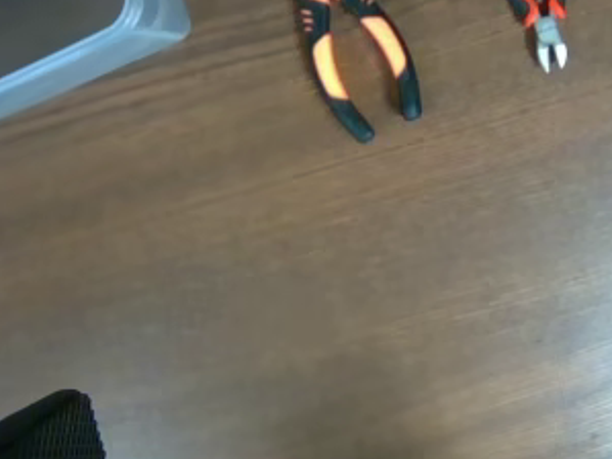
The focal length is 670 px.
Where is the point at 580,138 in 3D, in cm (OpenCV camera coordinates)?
(15.9, -5.3, 36.5)

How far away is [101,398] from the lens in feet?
1.464

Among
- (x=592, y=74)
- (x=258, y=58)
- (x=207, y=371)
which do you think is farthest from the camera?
(x=207, y=371)

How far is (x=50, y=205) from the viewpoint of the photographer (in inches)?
16.99

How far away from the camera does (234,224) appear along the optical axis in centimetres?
41.2

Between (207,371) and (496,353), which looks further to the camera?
(207,371)

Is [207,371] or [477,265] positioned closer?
[477,265]

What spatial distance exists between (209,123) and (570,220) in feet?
0.724

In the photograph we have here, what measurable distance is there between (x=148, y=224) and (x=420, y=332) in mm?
177

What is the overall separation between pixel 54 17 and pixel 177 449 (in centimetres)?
27.3

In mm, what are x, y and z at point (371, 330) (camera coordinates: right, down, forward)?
(41, 61, 407)

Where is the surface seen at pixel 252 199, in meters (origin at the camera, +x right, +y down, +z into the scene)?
(-0.030, -0.018, 0.408)

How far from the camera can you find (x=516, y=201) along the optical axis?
378 mm

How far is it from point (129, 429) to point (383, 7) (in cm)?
30.2

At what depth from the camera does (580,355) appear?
386mm

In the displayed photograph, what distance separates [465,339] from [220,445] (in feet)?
0.549

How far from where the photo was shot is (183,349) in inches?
16.97

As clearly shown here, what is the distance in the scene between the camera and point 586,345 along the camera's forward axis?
38.4 cm

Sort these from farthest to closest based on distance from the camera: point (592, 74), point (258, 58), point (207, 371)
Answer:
point (207, 371) > point (258, 58) > point (592, 74)

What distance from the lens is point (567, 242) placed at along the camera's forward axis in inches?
14.82

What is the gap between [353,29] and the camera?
380 mm

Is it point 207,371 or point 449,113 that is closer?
point 449,113

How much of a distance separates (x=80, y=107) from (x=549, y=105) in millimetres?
278
